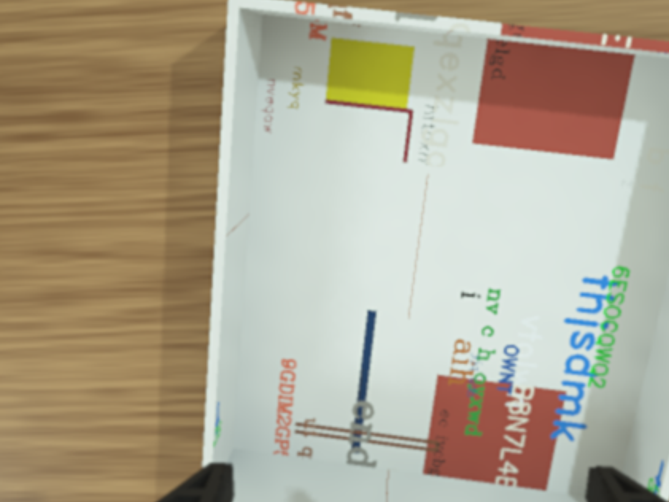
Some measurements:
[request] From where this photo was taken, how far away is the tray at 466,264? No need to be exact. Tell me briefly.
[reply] Around 0.25 metres.
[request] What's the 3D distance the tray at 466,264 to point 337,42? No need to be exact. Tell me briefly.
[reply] Looks like 0.09 metres.
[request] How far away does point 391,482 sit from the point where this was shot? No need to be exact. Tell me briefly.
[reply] Depth: 0.26 metres.
